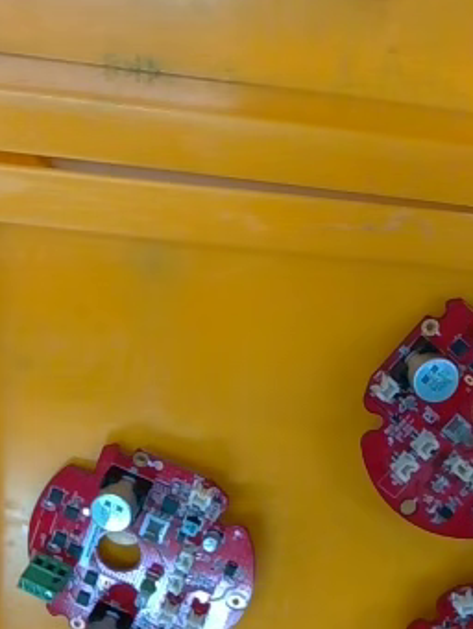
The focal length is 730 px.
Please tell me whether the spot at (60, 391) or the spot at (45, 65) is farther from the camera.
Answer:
spot at (60, 391)
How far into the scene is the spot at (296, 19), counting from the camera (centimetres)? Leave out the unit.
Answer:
22.8
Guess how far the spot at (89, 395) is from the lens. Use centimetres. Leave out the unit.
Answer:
27.6
